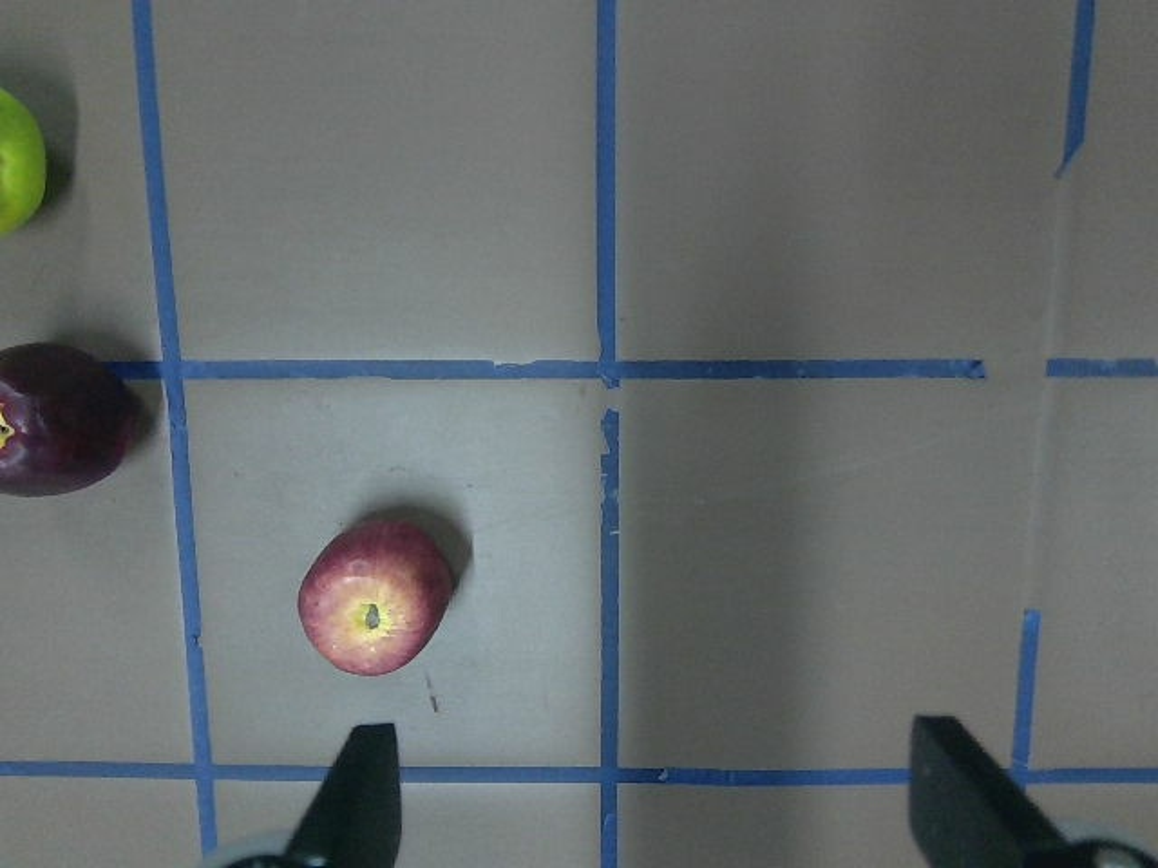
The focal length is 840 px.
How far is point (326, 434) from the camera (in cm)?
46.8
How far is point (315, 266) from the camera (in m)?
0.454
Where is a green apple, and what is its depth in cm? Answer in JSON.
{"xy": [22, 143], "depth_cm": 40.5}
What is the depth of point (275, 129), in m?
0.443
